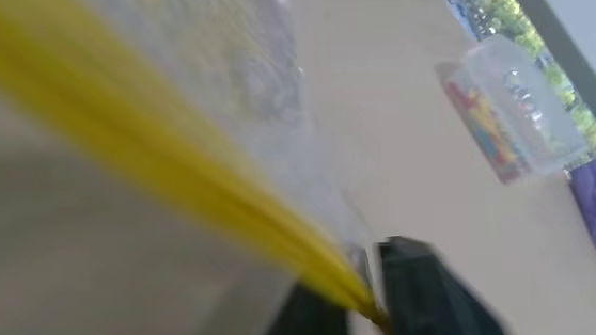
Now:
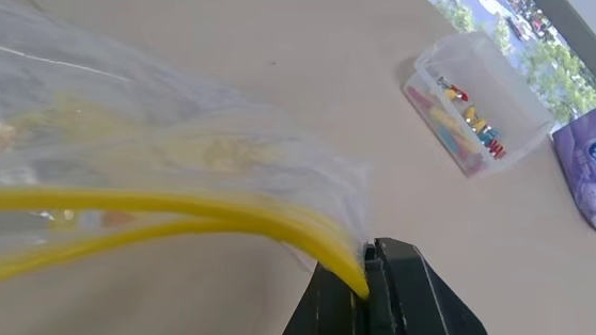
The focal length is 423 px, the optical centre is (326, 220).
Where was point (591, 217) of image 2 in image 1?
out of view
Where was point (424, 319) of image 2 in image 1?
on the gripper
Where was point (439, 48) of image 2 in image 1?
[479, 55]
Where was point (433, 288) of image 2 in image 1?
on the gripper
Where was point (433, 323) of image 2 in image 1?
on the gripper
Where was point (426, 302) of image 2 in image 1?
on the gripper
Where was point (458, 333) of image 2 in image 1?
on the gripper
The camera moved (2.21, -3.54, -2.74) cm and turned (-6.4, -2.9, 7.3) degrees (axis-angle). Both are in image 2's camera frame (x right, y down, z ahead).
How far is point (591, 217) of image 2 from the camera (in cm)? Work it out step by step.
Match in image 1: out of view, so can't triangulate
Depth by eye ~ 35.0 cm
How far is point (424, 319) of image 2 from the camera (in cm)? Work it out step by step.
Match in image 1: it moves with the camera, so can't triangulate
Depth by eye ~ 6.6 cm
